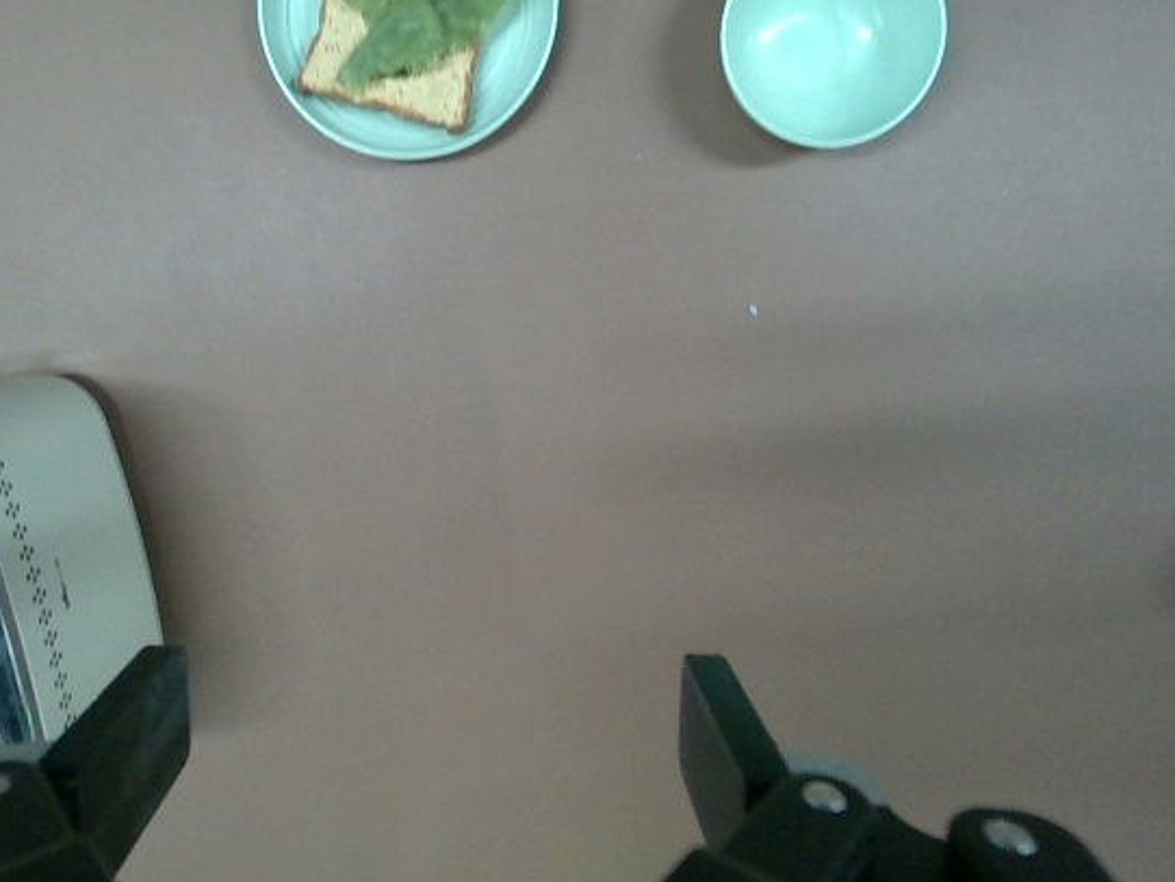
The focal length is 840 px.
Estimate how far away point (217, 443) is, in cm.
62.1
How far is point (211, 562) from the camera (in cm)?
63.4
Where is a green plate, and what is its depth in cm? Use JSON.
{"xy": [517, 48], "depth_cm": 56.1}
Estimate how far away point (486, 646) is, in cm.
63.1
